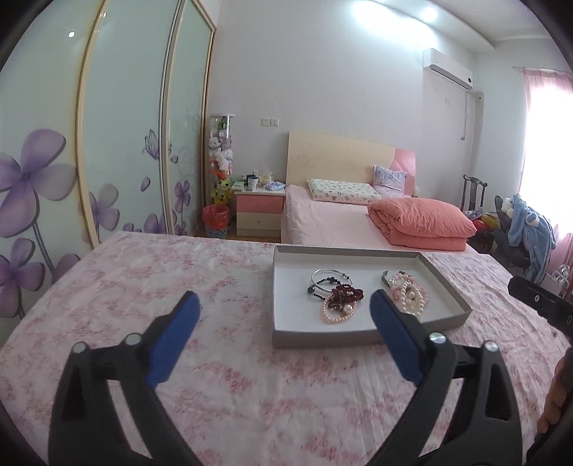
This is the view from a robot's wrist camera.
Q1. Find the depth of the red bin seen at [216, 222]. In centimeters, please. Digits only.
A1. 193.4

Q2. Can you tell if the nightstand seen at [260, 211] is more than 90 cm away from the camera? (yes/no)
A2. yes

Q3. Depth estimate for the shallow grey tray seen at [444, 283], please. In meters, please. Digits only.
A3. 0.334

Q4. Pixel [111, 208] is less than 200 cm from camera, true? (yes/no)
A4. yes

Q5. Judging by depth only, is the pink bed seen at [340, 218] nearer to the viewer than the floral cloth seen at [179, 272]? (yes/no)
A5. no

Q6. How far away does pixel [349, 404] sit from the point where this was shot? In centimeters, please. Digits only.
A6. 17.2

